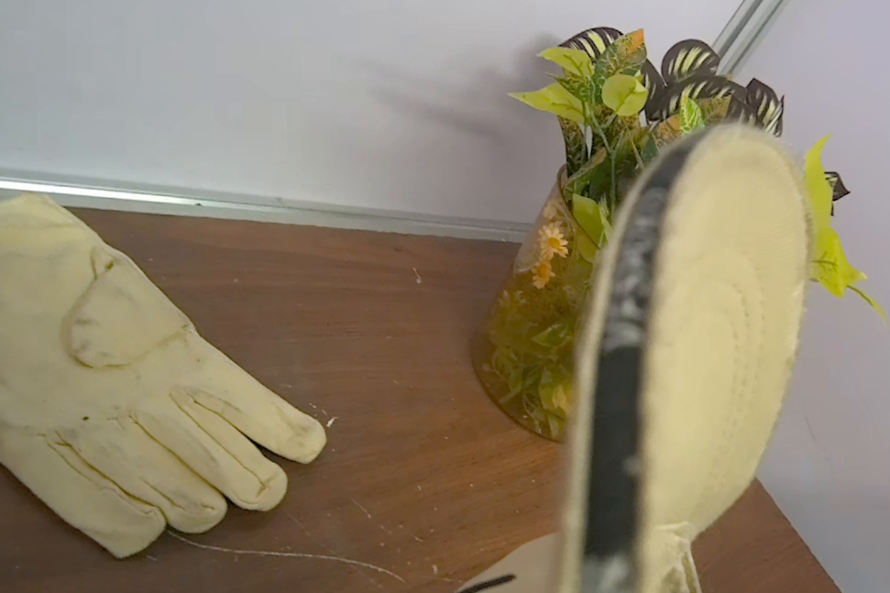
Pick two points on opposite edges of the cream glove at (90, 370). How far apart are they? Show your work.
Real size ≈ 13.0 cm
Edges: (7, 467), (160, 291)
Size in the image = √((160 − 7)² + (467 − 291)²) = 233 px
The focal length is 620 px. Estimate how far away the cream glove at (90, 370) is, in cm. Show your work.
Depth = focal length × real size ÷ size in the image = 620 × 13.0 ÷ 233 = 34.6 cm
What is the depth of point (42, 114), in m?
0.40
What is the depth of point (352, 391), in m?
0.45
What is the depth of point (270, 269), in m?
0.48
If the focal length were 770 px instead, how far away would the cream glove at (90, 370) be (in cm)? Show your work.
Depth = focal length × real size ÷ size in the image = 770 × 13.0 ÷ 233 = 43.0 cm
